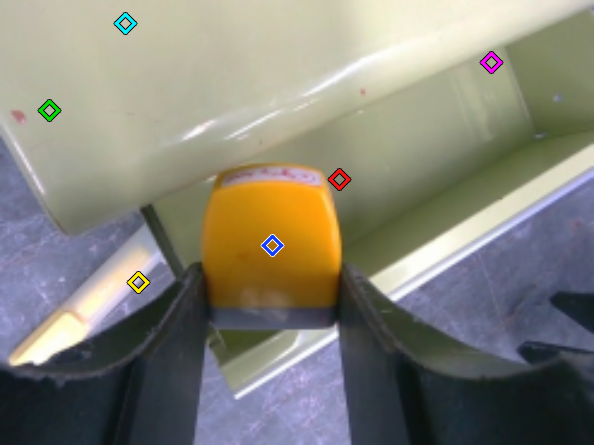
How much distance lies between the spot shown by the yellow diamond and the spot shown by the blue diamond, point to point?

16.9 cm

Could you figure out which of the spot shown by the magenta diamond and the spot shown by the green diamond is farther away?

the spot shown by the magenta diamond

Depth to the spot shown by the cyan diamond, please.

9.9 cm

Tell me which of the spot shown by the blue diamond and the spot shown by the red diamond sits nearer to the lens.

the spot shown by the blue diamond

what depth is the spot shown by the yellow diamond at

26.5 cm

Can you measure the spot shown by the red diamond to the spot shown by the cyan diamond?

15.2 cm

